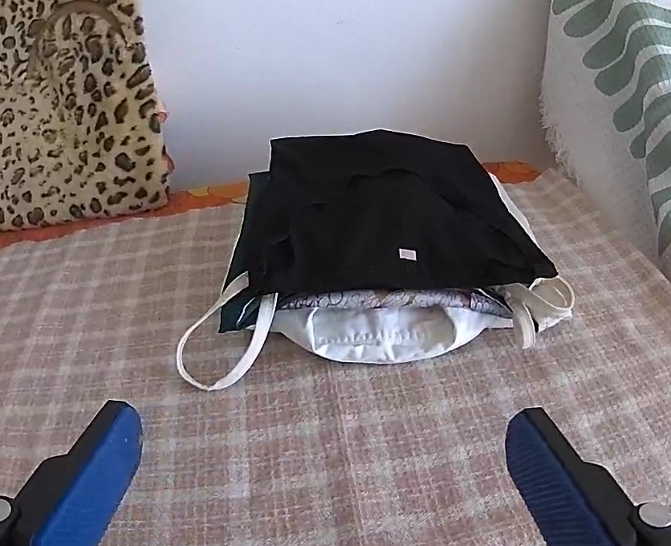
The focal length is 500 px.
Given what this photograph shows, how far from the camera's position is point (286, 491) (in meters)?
0.282

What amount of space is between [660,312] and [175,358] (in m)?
0.438

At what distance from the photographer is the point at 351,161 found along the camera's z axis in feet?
1.537

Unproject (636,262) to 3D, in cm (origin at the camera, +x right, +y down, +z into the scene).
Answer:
(32.3, -1.2, 46.1)

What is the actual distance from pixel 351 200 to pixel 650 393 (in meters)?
0.298

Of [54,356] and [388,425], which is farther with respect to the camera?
[54,356]

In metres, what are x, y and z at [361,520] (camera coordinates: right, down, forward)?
(0.016, 0.145, 0.264)

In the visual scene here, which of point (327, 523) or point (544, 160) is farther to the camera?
point (544, 160)

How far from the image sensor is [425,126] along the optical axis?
2.265ft

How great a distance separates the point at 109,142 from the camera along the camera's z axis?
0.529 m

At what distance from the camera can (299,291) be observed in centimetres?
35.3

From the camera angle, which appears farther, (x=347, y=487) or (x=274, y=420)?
(x=274, y=420)

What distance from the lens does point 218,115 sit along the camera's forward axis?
62.9 centimetres

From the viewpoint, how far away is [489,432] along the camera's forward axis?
0.313 meters

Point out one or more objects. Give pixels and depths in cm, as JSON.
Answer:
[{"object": "black garment", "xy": [382, 226], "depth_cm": 39.6}, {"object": "loose white strap", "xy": [256, 344], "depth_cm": 34.8}, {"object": "leopard-print cushion", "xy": [45, 82], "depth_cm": 49.8}]

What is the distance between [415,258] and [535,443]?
0.959 feet

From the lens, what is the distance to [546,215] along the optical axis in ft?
1.763

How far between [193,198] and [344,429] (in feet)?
1.284
